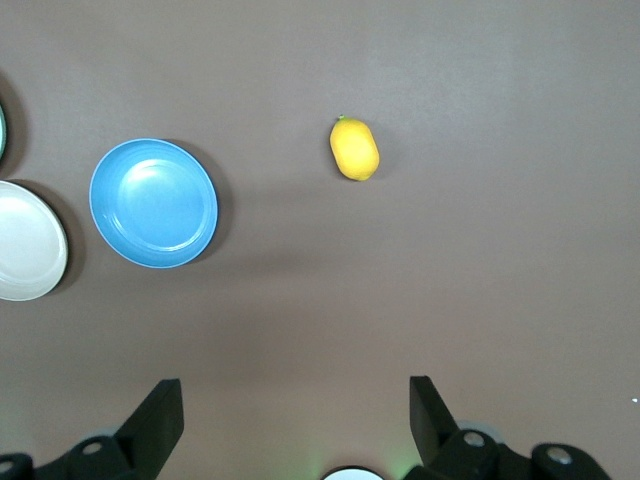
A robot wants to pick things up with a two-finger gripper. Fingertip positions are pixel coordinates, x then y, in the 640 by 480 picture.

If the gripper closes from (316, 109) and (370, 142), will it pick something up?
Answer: No

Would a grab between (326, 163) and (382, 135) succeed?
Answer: Yes

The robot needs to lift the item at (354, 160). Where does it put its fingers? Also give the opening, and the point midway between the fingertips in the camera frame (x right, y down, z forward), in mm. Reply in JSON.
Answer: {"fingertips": [[327, 157], [380, 137]], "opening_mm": 78, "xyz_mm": [44, -130, 537]}

